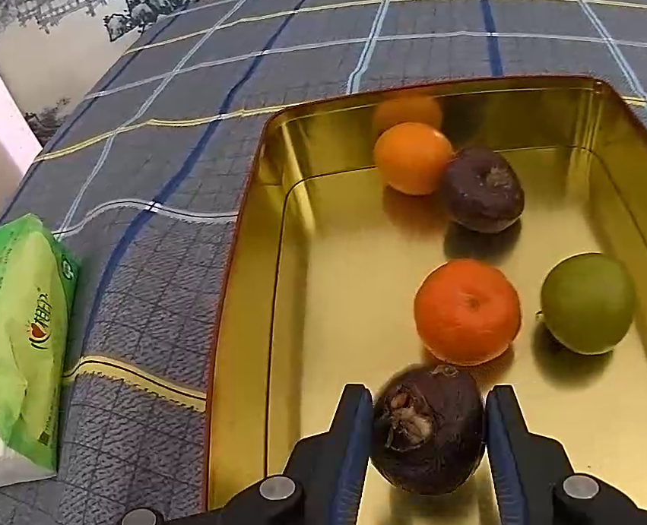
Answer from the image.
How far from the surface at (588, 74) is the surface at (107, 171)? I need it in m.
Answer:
0.369 meters.
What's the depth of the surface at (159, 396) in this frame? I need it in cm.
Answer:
18.4 centimeters.
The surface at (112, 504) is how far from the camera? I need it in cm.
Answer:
14.9 centimeters.
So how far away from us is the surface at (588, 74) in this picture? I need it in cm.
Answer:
28.5 centimeters.
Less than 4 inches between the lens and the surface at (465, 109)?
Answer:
No.
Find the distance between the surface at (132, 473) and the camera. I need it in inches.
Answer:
6.3 inches.
